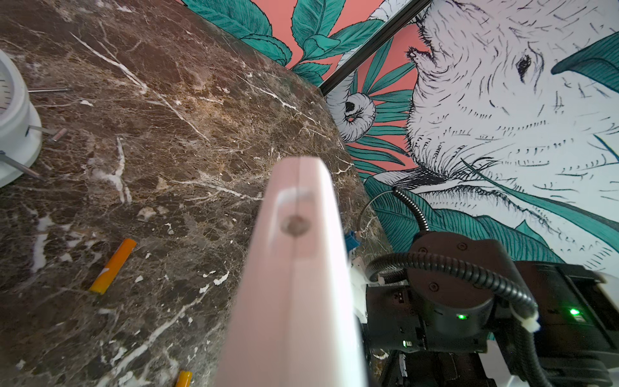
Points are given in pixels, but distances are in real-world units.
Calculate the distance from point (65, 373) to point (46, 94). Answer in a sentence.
The vector from point (65, 373) to point (46, 94) has a length of 21.8 centimeters.
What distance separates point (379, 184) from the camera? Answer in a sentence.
Judging by eye, point (379, 184) is 75.5 centimeters from the camera.
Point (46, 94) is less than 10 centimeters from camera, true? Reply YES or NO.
NO.
